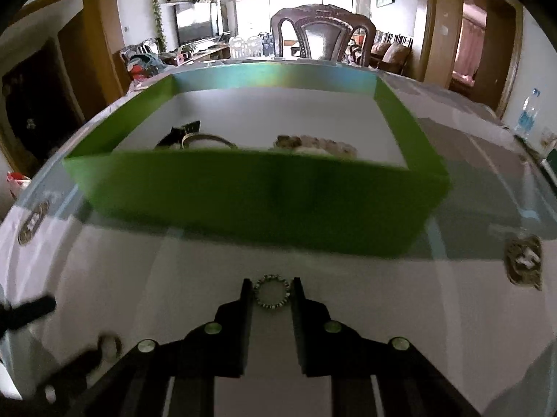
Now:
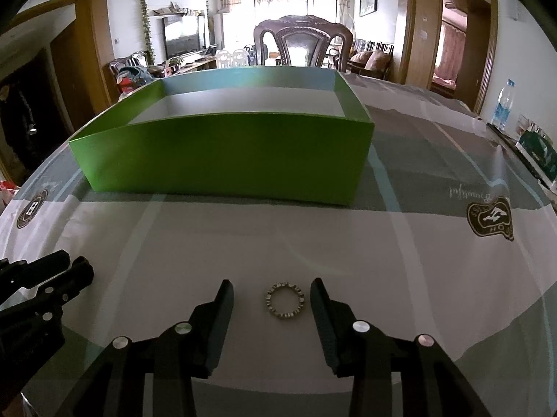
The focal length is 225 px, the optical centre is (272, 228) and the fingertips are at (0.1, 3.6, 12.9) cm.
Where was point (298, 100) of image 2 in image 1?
[330, 105]
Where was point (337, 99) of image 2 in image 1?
[380, 113]
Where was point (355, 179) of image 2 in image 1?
[412, 234]
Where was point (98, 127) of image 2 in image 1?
[98, 139]
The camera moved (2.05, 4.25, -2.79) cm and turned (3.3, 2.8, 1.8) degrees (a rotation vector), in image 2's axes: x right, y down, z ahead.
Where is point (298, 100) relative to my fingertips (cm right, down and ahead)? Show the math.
Match in image 1: (330, 105)
Lens distortion: too large to triangulate
Estimated depth ≈ 27.5 cm
Right of the camera ≈ 3.6 cm
Down from the camera ≈ -17.8 cm
From the fingertips = (right, down, depth) - fingertips = (3.6, -17.8, 27.5) - (0.1, 3.6, 12.9) = (3.5, -21.4, 14.6) cm
Between the fingers? no
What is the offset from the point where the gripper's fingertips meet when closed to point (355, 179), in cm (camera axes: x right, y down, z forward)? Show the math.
Match in image 1: (412, 234)
Lens distortion: significant, but it mostly cancels in the depth
Without the rotation = (412, 234) rotated by (-3.3, -2.8, -1.8) degrees = (398, 243)
Parallax in y = 243 - 179 = 64 px
Pixels from centre = 243 - 228 = 15 px
Depth = (focal length * move down - pixels from centre * move ahead) / parallax = (225 * 4.25 - 15 * (-2.79)) / 64 = (956.25 - (-41.85)) / 64 = 998.1 / 64 = 15.6 cm
Right of the camera ≈ 6.1 cm
Down from the camera ≈ -3.6 cm
From the fingertips = (right, down, depth) - fingertips = (6.1, -3.6, 15.6) - (0.1, 3.6, 12.9) = (6.0, -7.2, 2.7) cm
Between the fingers? no
